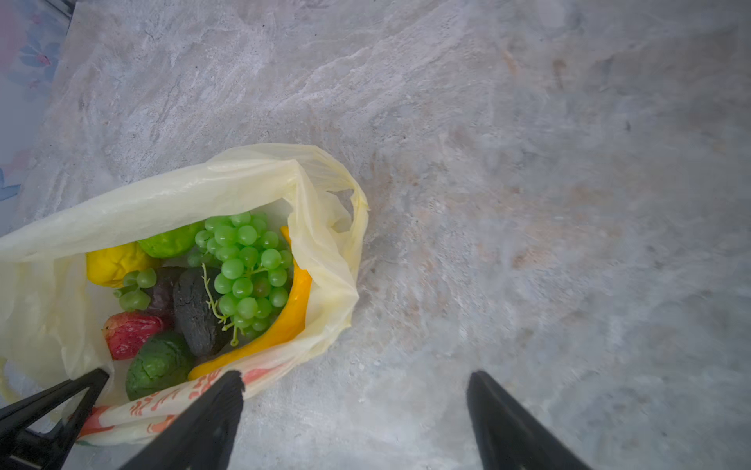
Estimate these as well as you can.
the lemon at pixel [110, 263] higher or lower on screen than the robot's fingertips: Higher.
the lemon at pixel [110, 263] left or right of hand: Left.
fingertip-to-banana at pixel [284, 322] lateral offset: Left 2.8 in.
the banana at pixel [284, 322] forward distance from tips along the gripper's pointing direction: 4.9 in.
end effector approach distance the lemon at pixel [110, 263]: 6.5 in.
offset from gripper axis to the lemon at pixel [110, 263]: Left 10.1 in and down 2.2 in.
